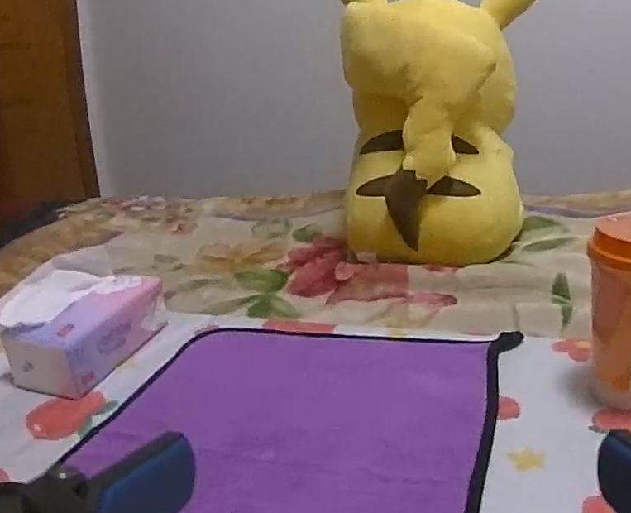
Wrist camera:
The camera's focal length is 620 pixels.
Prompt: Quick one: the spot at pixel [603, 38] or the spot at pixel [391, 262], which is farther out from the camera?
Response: spot at pixel [603, 38]

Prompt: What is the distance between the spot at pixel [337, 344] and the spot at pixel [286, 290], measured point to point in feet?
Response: 0.7

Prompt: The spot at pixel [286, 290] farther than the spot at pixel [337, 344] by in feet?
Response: 0.7

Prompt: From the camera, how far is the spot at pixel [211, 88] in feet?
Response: 6.4

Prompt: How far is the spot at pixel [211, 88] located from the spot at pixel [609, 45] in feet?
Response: 4.1

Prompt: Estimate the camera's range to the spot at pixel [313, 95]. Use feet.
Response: 6.1

